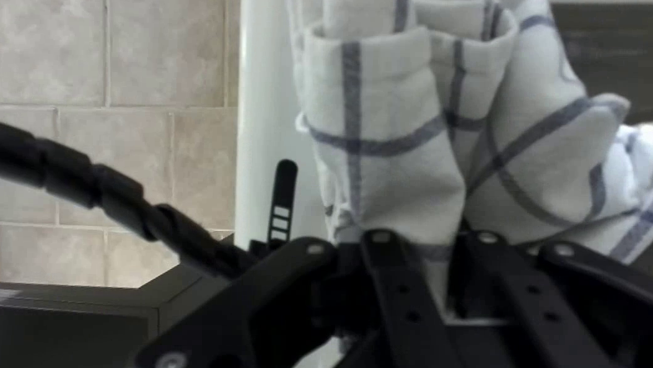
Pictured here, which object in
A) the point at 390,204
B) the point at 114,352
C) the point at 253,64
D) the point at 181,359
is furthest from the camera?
the point at 114,352

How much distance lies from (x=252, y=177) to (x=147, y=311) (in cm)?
27.4

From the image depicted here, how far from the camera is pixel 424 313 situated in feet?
0.30

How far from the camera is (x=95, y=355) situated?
403mm

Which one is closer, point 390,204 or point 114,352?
point 390,204

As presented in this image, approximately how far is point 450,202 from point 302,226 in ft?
0.25

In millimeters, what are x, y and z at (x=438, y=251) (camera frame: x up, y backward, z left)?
(-19, -132, -32)

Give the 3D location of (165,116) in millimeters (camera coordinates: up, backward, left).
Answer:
(166, -1118, 397)

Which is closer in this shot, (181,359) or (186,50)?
(181,359)

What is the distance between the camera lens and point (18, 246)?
1.20m

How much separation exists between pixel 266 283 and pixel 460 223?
61 mm

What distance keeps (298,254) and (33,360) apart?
1.363ft

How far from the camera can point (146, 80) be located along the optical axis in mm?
1114

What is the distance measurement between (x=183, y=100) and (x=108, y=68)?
208 millimetres

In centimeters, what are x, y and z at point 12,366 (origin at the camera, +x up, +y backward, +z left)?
(-16.6, -41.6, 28.5)

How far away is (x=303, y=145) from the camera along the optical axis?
185 millimetres

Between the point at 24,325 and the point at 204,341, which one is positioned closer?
the point at 204,341

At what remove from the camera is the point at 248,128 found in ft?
0.61

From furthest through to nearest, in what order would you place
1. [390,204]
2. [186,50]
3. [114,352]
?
1. [186,50]
2. [114,352]
3. [390,204]

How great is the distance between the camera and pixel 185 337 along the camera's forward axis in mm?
89

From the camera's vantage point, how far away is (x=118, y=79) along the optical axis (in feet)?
3.68

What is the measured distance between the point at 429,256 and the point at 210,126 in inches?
40.84

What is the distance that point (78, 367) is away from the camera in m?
0.41
